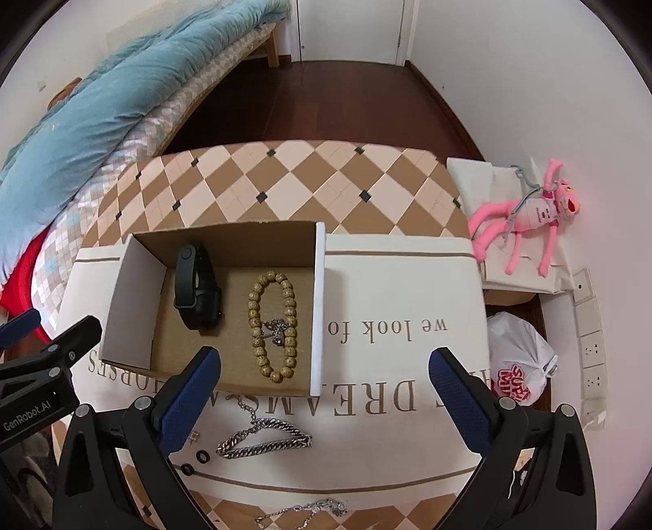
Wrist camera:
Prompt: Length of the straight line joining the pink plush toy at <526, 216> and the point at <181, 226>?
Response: 77.0cm.

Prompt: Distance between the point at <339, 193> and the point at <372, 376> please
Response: 19.9cm.

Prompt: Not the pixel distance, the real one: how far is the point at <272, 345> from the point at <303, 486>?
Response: 13.3cm.

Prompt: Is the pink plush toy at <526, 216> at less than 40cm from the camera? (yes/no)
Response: No.

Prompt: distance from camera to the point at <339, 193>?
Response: 27.9cm.

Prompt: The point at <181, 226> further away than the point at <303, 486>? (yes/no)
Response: Yes.

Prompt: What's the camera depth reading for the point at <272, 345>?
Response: 20.9cm.

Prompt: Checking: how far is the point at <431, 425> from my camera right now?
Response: 17.9cm.

